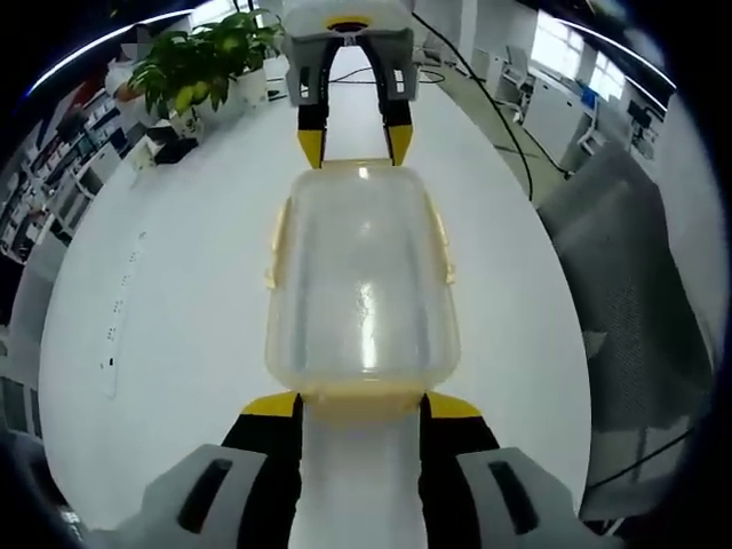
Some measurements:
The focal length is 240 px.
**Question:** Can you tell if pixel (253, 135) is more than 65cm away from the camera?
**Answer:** no

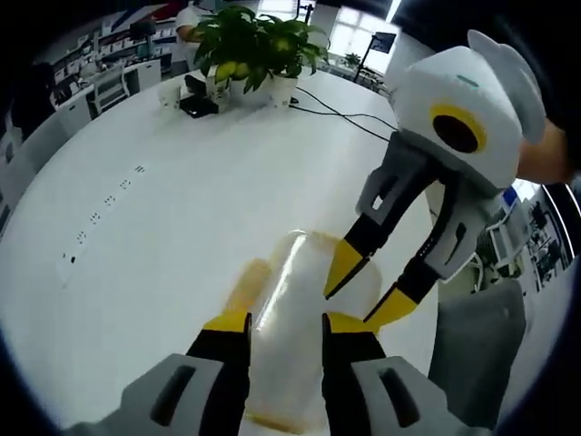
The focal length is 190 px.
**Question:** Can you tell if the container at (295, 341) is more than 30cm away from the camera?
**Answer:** no

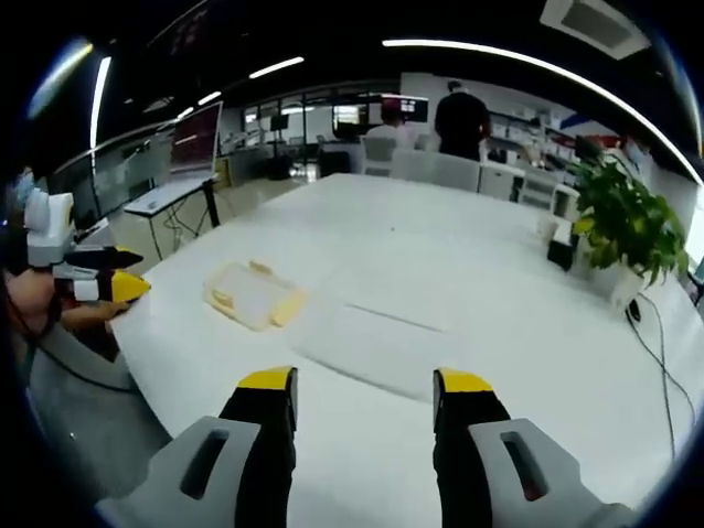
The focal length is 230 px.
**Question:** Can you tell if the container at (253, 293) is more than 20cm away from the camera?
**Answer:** yes

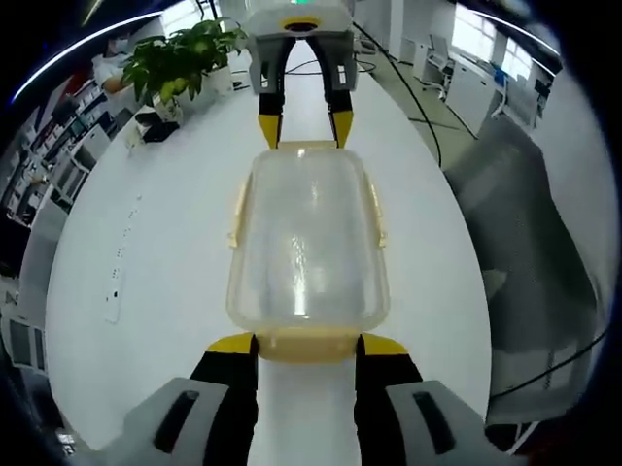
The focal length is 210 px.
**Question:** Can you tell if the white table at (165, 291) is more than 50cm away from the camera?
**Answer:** no

